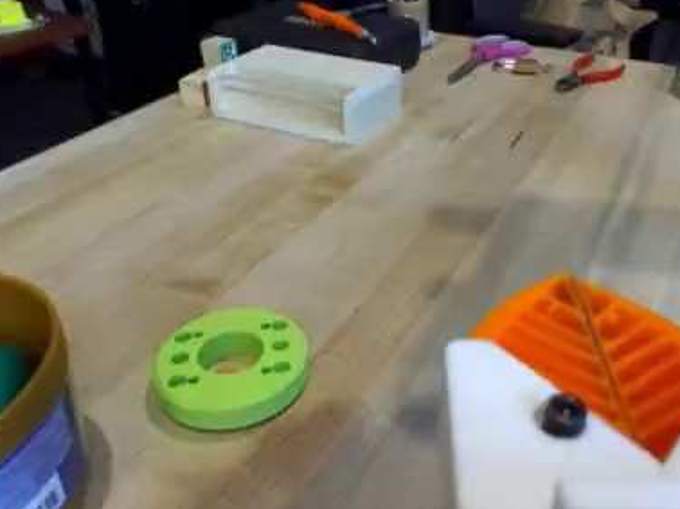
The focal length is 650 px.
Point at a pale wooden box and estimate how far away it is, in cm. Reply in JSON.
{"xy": [321, 96], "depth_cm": 68.8}
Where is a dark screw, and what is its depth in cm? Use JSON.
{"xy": [565, 410], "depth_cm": 11.2}
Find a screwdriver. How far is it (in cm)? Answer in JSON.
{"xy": [321, 15], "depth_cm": 85.4}
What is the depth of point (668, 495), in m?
0.081
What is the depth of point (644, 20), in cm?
230.2
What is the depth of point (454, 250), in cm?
51.4
